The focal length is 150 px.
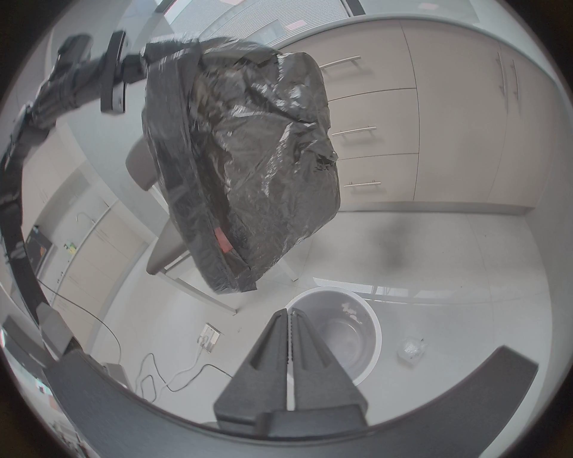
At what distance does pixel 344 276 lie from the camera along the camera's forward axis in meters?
0.582

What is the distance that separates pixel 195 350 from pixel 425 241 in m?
1.167

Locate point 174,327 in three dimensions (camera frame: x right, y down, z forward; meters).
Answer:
(-0.678, 0.580, 0.691)

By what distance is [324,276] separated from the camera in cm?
61.2

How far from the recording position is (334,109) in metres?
0.409

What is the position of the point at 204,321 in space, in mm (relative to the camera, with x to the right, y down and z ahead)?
(-426, 467, 659)

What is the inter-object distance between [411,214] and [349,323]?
0.590m

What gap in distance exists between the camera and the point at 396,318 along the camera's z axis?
1.311 ft

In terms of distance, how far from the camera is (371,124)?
1.322ft

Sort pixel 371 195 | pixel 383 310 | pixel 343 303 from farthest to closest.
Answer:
pixel 371 195, pixel 383 310, pixel 343 303

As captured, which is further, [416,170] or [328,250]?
[328,250]

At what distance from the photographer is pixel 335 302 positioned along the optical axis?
34.1 centimetres

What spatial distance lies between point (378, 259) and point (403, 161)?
389 millimetres

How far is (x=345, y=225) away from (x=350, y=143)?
40.0cm

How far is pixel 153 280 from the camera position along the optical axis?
44.14 inches

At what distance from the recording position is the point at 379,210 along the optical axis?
72.2cm

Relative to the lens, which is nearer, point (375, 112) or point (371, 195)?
point (375, 112)

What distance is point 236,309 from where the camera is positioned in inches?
25.57

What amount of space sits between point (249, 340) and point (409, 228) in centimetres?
84.1

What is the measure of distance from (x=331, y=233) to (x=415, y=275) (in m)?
0.425

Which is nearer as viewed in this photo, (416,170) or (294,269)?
(416,170)

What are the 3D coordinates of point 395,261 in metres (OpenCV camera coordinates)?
(0.424, 0.126, 0.528)

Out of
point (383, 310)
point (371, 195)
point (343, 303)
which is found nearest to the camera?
point (343, 303)
